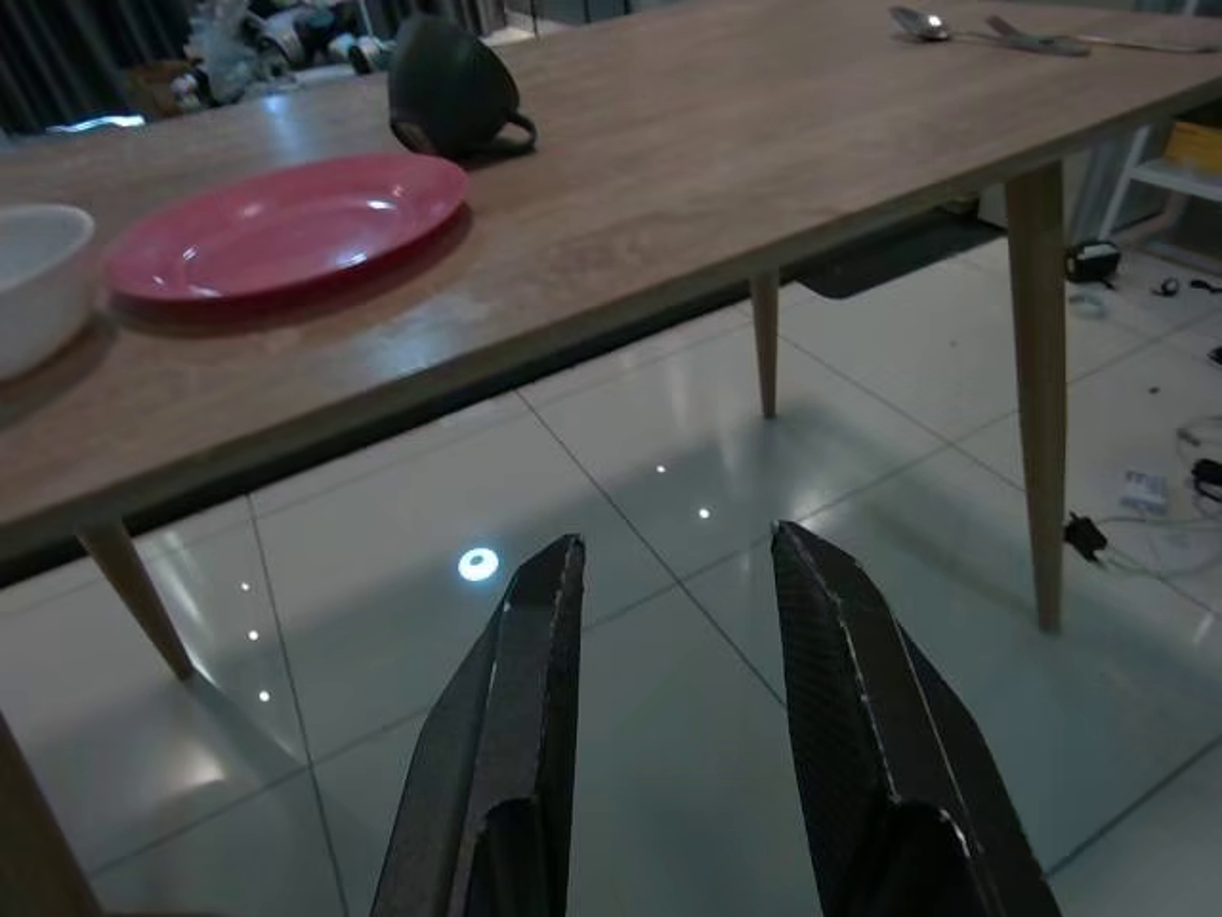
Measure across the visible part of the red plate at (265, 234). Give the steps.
Actual size ≈ 20.8 cm
Opposite edges: (108, 274), (465, 184)
Size in pixels = √((465 − 108)² + (274 − 184)²) = 368 px
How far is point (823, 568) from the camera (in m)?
0.097
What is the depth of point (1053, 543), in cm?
96.0
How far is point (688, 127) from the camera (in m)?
0.588
